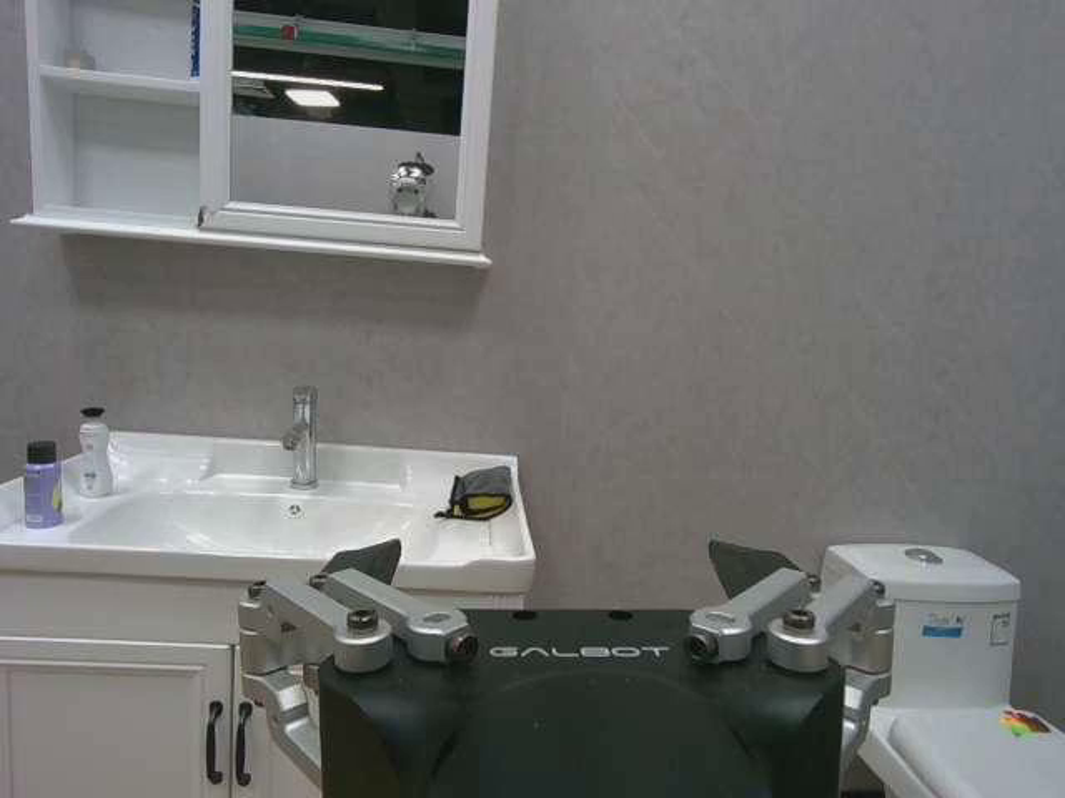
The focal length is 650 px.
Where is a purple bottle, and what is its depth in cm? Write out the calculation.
Pixel: (42, 484)
Endpoints: (40, 441), (44, 527)
Apparent size = √((44 - 40)² + (527 - 441)²) = 86 px
Actual size ≈ 12.7 cm
Depth = focal length · actual size / apparent size = 650 · 12.7 / 86 = 96.0 cm
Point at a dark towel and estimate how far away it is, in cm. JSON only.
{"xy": [485, 494], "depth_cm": 111.3}
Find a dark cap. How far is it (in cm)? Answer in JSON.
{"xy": [94, 413], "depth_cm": 104.1}
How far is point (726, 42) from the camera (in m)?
1.196
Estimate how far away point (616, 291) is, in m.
1.260
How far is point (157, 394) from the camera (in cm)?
123.2
